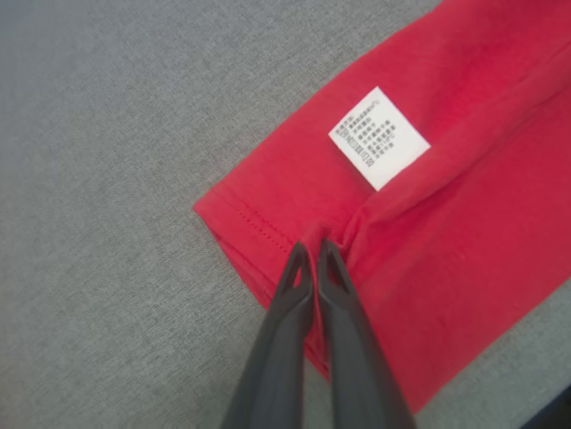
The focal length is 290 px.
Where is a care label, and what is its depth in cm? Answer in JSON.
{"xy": [379, 139], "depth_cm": 11.4}
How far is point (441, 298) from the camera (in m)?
0.119
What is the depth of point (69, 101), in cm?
17.1
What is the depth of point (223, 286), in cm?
13.5
